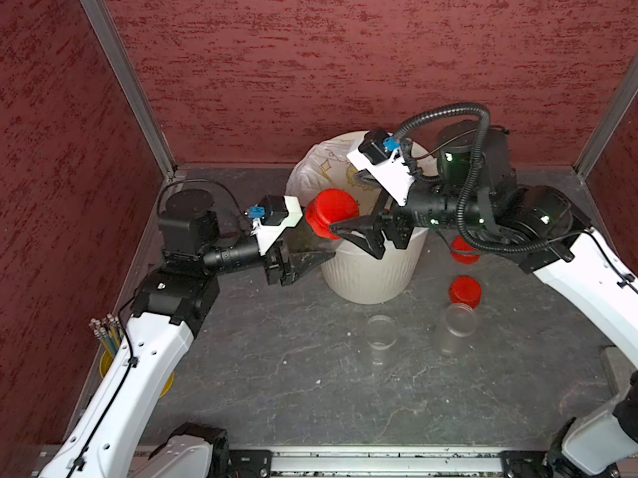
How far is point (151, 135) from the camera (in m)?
1.156
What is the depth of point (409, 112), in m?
1.114
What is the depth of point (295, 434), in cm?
80.2
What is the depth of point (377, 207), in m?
0.523
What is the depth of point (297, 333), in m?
0.926
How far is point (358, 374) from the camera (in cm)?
87.3
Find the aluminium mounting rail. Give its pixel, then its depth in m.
(301, 474), 0.767 m
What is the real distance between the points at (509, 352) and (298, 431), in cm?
45.4
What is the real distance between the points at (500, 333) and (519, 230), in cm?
57.5
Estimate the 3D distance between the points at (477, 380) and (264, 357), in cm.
43.2
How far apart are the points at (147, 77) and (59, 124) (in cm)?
28.5
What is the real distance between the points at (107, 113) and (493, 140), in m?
0.897
